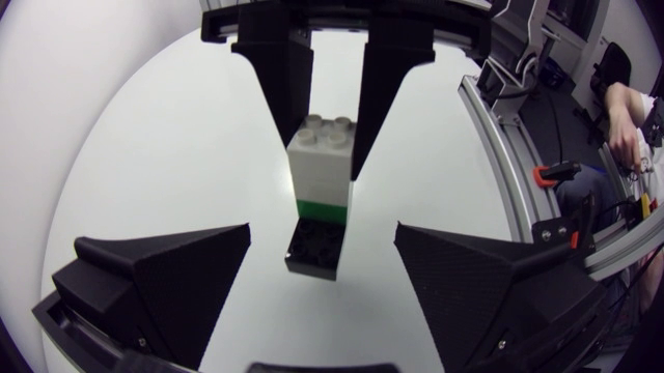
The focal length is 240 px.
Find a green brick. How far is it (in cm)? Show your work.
Pixel: (326, 212)
Endpoints: (298, 208), (346, 216)
Apparent size = √((346 - 298)² + (216 - 208)²) = 49 px
Physical size ≈ 2.9 cm
Depth = focal length · physical size / apparent size = 240 · 2.9 / 49 = 14.2 cm
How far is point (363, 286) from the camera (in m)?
0.21
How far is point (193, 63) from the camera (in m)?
0.47
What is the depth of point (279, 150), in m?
0.30
